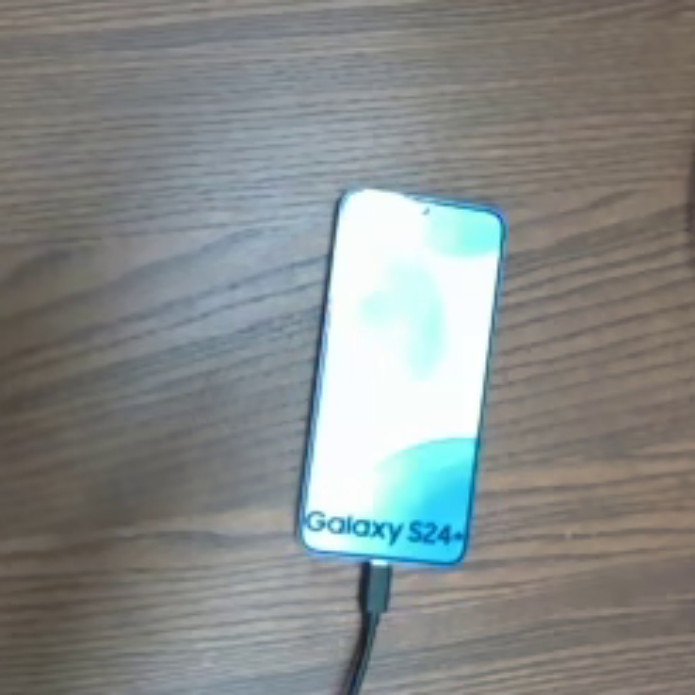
What's the biggest dimension of the phone near (416,247)? 15.7 cm
will need to grip the phone near (416,247), how wide is it 7.5 cm
What's the z-distance of the phone near (416,247) from the camera? 40.2 cm
